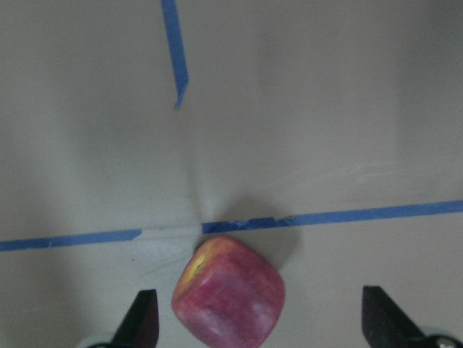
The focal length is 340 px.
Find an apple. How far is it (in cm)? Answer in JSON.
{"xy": [228, 295], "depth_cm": 21.9}
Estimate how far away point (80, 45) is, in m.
0.23
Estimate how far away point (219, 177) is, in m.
0.26
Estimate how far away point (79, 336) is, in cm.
32.4
